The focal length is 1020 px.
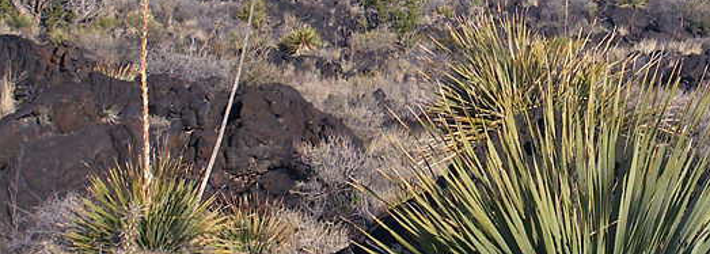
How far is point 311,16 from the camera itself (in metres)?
27.2

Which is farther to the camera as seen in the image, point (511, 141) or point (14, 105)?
point (14, 105)

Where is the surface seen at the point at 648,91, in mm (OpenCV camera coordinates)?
(1321, -155, 4488)

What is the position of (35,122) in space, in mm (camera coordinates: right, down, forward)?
(-3706, -64, 12651)

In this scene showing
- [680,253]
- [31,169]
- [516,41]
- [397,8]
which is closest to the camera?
[680,253]

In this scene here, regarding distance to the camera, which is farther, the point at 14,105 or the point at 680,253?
the point at 14,105

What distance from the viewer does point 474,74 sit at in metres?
8.33

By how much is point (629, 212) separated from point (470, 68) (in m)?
4.85

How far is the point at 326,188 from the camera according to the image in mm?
11103

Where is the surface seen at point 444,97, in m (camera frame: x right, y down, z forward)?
(0.71, -0.24, 8.08)

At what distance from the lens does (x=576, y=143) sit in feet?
12.7

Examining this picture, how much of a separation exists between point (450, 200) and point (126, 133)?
8.17 m

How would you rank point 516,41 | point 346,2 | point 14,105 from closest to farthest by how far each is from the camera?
point 516,41 → point 14,105 → point 346,2

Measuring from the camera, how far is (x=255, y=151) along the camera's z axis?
11634 millimetres

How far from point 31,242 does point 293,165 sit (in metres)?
3.14

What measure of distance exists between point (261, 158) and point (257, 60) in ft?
22.3

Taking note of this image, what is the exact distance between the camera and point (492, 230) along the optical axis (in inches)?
145

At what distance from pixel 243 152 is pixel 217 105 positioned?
199 cm

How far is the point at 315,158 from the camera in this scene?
11.5 m

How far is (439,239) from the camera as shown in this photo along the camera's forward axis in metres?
3.91

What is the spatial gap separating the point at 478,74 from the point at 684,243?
486 cm

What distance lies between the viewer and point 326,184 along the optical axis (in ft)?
36.4

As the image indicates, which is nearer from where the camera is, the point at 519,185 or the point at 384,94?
the point at 519,185
